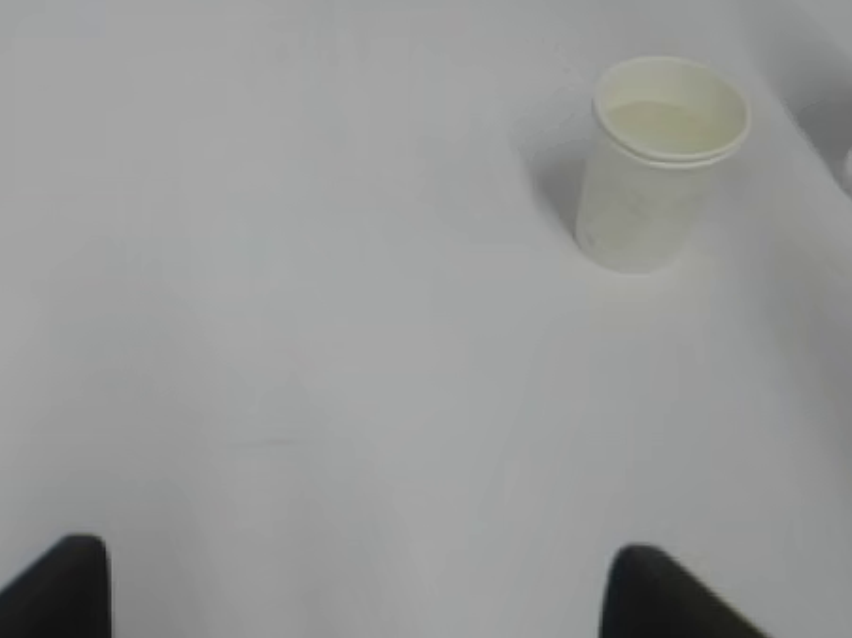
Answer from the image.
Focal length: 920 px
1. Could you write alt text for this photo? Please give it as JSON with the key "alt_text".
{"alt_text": "A plain off-white cup standing on a light grey surface, with two dark gripper tips at the bottom edge."}
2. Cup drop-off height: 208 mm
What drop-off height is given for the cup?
The drop-off height given for the cup is 208 mm.
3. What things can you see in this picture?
I can see a pale cup on a light grey surface, with two dark gripper tips at the bottom edge.
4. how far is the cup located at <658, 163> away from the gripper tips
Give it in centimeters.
31.2 centimetres
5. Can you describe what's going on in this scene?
The camera looks down at a mostly bare, light grey surface with an off-white cup standing upright toward the upper right. Two dark, blurry gripper tips poke in along the bottom edge, and nothing is being held between them.
